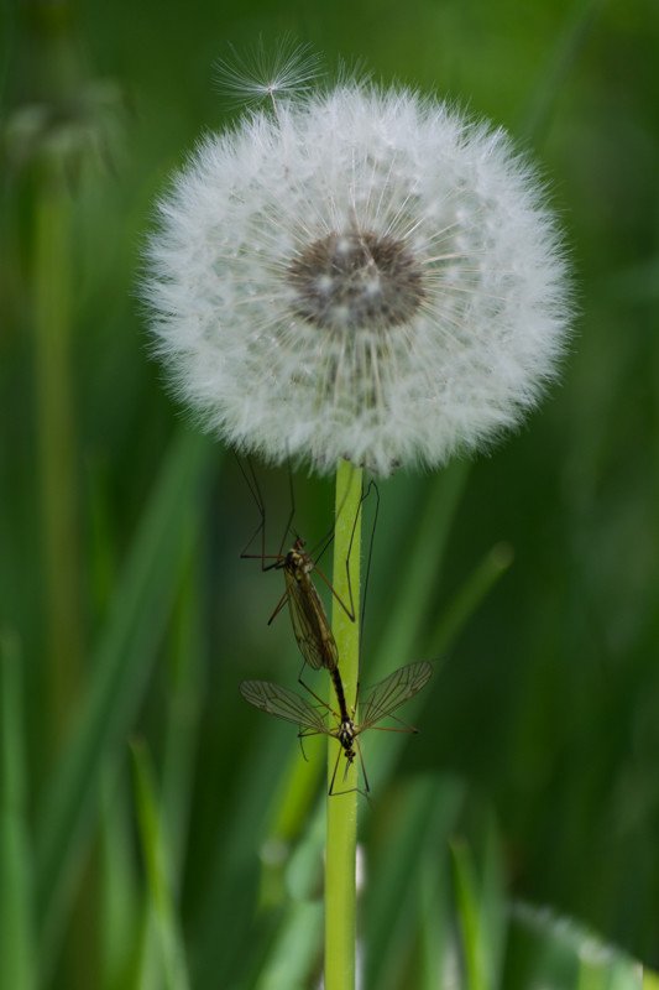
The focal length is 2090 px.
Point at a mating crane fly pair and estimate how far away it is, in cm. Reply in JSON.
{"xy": [323, 652], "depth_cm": 21.0}
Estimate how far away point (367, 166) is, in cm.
22.4
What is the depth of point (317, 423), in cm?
20.7
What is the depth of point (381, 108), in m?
0.234
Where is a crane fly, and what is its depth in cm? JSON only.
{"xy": [303, 584], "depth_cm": 21.9}
